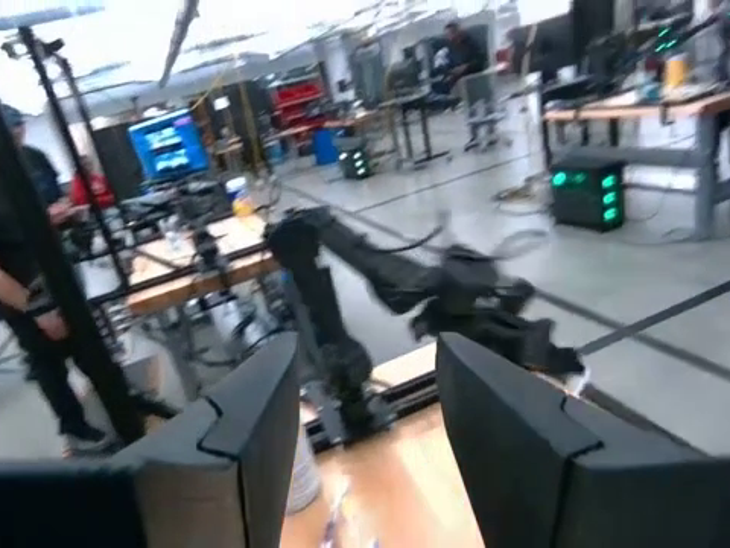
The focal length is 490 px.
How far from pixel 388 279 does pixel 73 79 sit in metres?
2.503

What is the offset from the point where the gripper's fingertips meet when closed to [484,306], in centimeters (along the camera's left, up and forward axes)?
(-15.1, -2.4, 54.5)

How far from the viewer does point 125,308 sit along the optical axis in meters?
1.916

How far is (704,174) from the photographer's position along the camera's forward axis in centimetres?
323.4

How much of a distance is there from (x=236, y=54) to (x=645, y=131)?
4.123 m

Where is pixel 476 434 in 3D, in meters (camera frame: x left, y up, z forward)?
(-0.019, -0.028, 0.088)

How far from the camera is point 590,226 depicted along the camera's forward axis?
375.0 cm

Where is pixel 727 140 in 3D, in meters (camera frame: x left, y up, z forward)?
(-2.402, 0.885, 3.433)

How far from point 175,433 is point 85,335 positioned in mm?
732

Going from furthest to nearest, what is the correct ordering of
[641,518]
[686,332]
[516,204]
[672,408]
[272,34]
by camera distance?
[272,34] > [516,204] > [686,332] > [672,408] > [641,518]

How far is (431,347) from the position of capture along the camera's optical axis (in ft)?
3.690

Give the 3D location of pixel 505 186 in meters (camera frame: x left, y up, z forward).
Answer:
(-1.427, 0.897, 5.151)

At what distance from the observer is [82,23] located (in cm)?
468.1

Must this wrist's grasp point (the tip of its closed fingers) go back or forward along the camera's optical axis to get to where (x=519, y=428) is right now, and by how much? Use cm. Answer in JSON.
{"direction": "back", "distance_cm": 3.6}

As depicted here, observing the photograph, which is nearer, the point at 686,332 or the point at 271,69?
the point at 686,332

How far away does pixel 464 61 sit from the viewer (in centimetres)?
554.9

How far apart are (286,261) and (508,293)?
0.355 metres

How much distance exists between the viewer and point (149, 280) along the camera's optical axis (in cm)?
204.4

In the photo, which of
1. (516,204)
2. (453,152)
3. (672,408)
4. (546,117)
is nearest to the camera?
(672,408)

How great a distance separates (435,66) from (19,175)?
18.577 feet

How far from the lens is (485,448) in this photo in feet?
0.278

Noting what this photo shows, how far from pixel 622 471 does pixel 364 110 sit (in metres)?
6.240

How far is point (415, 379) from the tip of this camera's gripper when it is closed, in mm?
919

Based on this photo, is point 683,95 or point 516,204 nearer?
point 683,95

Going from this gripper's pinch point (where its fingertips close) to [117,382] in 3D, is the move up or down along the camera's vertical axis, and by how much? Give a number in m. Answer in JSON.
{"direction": "down", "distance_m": 0.147}

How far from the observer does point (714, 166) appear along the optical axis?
10.601ft

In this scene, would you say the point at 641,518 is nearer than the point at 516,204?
Yes
